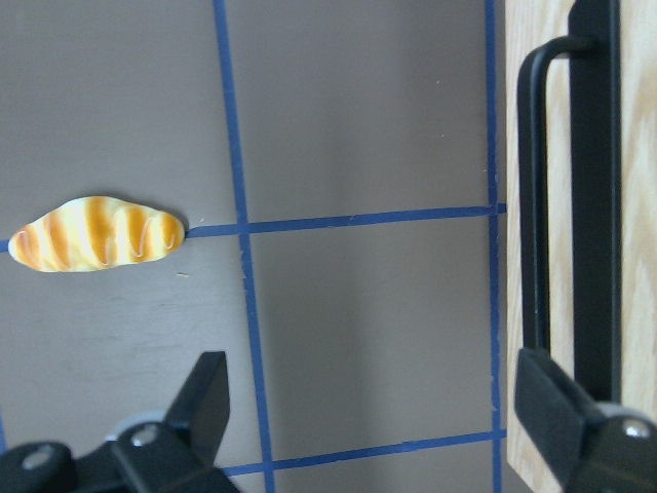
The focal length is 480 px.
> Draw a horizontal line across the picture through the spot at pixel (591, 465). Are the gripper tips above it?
yes
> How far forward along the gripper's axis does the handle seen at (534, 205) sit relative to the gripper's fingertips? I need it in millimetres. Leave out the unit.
72
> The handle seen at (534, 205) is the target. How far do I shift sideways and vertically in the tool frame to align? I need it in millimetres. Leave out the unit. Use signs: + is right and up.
(77, 43)
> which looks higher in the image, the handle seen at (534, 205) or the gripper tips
the handle seen at (534, 205)
